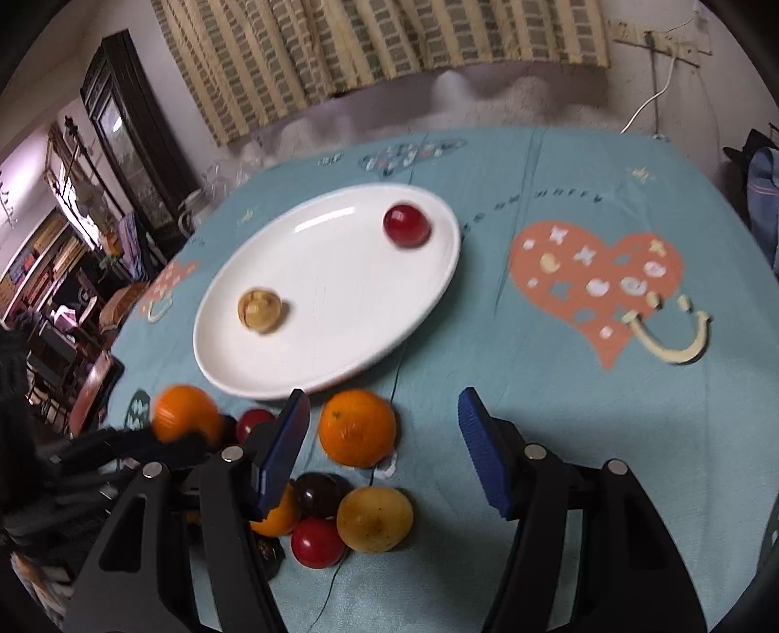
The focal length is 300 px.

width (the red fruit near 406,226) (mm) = 44
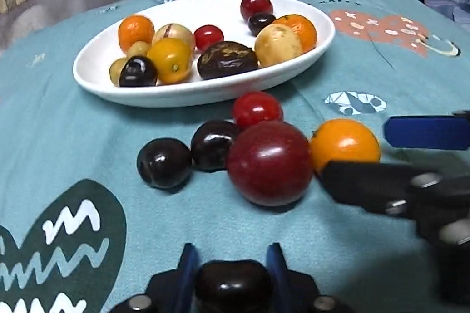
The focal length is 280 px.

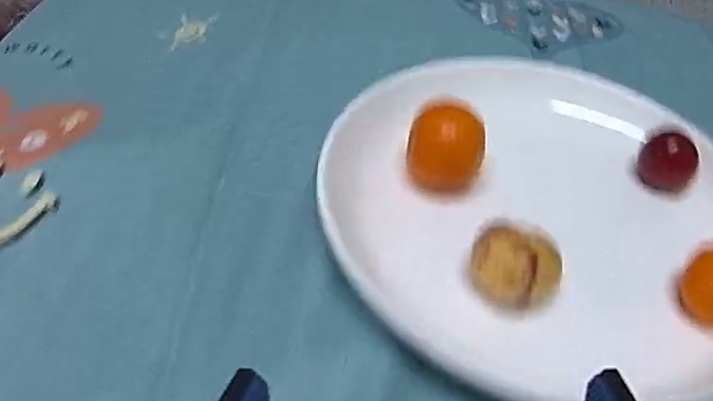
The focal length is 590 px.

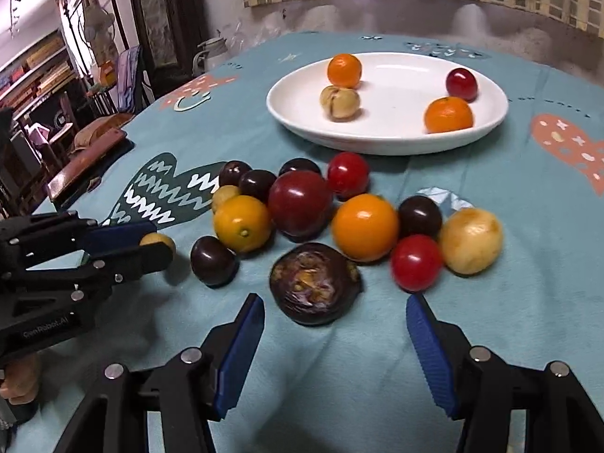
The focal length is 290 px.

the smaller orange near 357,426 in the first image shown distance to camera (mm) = 144
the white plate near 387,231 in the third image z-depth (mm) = 287
